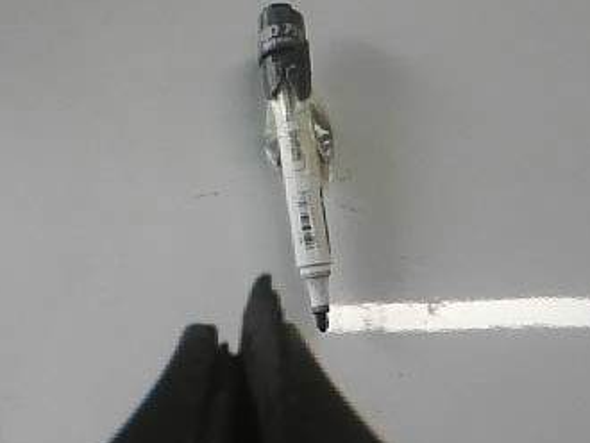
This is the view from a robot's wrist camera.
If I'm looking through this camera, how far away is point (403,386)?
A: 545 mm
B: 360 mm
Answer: B
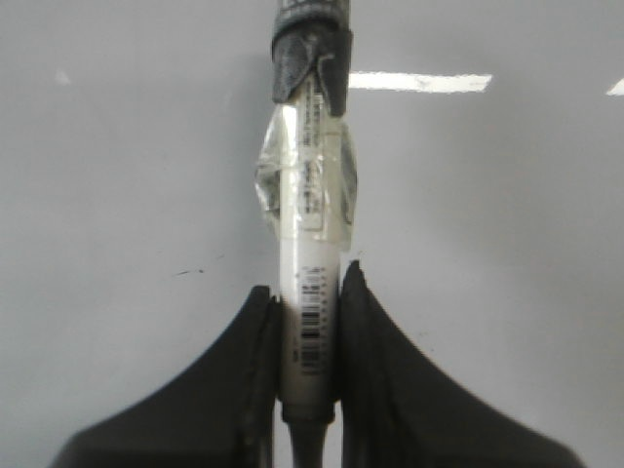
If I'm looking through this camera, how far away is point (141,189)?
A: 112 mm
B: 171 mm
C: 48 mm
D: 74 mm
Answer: B
